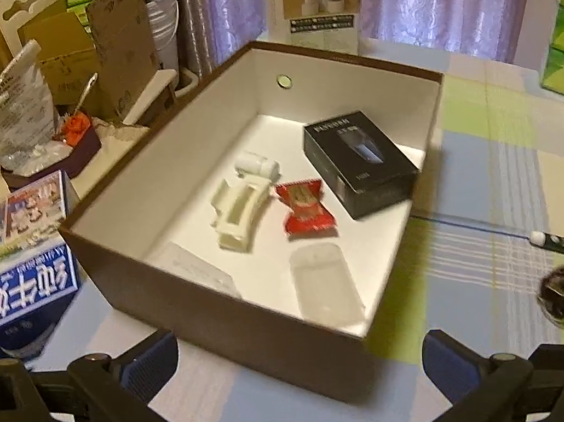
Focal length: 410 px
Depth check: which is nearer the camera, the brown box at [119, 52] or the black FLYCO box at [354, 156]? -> black FLYCO box
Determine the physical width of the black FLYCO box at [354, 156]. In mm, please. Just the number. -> 84
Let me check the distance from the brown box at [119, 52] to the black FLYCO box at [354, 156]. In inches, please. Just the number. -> 37.5
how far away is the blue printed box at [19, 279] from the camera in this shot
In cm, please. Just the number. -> 42.9
